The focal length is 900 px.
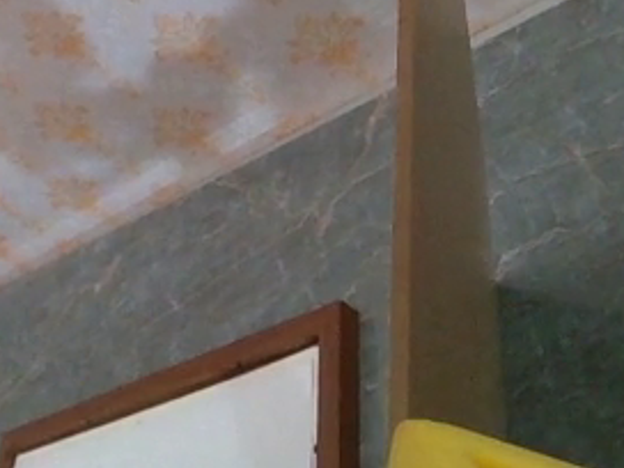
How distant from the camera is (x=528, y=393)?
419 millimetres

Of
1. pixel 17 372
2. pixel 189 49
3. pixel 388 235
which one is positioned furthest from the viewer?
pixel 17 372

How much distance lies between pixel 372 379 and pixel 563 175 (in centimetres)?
14.0

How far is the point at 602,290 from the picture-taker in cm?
41.8

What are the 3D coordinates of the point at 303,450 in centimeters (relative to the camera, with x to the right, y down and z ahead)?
(-0.6, 11.2, 48.7)

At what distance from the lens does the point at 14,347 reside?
2.564ft

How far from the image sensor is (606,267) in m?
0.422

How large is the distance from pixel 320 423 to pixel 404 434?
390 millimetres

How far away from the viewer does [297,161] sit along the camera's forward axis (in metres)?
0.618

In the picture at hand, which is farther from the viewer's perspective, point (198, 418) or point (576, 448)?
point (198, 418)

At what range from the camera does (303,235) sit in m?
0.577

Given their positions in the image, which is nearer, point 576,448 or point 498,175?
point 576,448

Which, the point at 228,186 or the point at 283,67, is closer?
the point at 283,67

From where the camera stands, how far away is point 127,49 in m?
0.611

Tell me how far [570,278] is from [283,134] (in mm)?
269

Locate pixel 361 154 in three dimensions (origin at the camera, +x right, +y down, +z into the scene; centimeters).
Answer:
(3.0, -5.0, 57.4)

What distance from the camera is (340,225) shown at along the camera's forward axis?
0.556 m

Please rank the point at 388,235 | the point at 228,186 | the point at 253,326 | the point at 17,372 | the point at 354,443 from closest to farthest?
the point at 354,443 → the point at 388,235 → the point at 253,326 → the point at 228,186 → the point at 17,372

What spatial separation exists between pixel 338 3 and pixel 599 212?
22.0 cm

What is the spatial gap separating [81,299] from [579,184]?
43.5cm

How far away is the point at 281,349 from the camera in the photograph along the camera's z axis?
1.729 feet

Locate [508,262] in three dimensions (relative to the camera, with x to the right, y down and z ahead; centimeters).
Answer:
(9.3, 1.3, 46.0)

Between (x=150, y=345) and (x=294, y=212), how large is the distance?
0.145 metres
